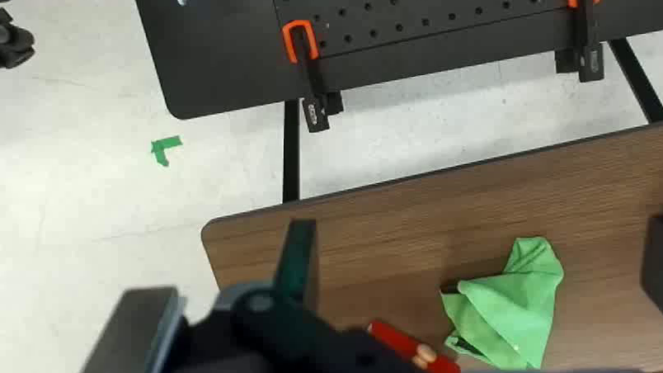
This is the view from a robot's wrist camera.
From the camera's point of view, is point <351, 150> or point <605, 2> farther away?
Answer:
point <351, 150>
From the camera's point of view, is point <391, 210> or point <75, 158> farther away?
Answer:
point <75, 158>
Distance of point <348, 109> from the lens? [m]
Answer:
1.44
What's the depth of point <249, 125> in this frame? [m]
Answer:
1.48
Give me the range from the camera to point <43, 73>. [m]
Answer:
1.46
